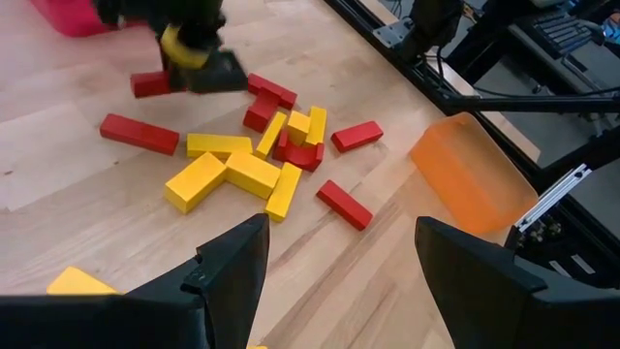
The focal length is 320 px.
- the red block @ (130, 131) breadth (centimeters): 2.7
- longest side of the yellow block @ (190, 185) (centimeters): 6.6
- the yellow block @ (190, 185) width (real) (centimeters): 3.5
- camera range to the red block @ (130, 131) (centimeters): 33.8
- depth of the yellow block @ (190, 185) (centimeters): 32.0
